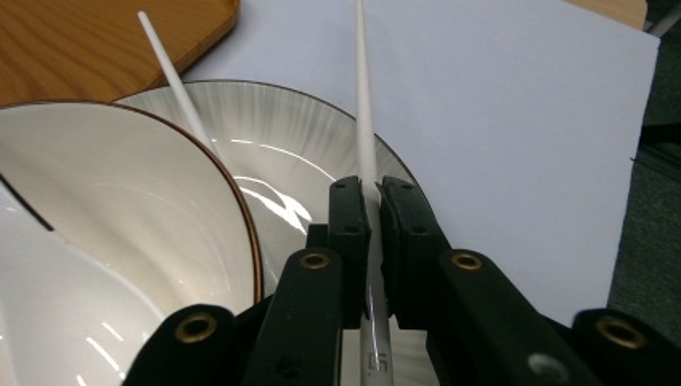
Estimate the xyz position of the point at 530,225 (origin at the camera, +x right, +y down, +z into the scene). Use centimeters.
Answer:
(9.3, 1.6, 17.0)

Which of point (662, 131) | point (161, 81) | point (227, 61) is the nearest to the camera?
point (161, 81)

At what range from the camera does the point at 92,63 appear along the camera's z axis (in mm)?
197

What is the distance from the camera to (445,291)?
2.64 inches

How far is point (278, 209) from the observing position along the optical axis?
6.12 inches

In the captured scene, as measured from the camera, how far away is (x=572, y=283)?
0.158 m

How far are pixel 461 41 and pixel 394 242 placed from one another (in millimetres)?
194

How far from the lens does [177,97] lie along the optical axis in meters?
0.158

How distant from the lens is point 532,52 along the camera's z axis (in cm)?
22.7

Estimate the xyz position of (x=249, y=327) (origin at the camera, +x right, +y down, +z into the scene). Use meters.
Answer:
(-0.017, 0.025, 0.065)

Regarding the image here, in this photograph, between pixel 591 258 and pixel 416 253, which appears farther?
pixel 591 258

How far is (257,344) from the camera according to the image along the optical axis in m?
0.051

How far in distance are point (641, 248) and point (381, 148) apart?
1064 millimetres

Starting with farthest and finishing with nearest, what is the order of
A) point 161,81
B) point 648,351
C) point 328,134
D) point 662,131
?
1. point 662,131
2. point 161,81
3. point 328,134
4. point 648,351

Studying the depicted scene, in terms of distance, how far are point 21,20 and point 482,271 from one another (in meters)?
0.286

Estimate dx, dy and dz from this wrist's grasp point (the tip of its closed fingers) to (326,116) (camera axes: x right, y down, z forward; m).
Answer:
(-0.015, -0.041, 0.044)

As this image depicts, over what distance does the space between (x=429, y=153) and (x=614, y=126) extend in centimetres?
11.6

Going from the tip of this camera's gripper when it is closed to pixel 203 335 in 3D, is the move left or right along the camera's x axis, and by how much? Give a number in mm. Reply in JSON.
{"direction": "left", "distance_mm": 31}

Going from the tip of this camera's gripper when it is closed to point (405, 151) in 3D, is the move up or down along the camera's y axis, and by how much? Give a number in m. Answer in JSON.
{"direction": "up", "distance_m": 0.028}

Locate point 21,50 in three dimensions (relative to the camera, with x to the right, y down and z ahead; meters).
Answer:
(-0.181, -0.081, 0.198)

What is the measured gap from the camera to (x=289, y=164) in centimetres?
16.3

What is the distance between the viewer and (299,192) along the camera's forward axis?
159 mm

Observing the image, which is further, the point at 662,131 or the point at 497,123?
the point at 662,131

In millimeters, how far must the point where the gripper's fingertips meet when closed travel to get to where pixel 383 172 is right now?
31

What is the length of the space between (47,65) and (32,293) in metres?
0.158

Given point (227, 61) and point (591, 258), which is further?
point (227, 61)
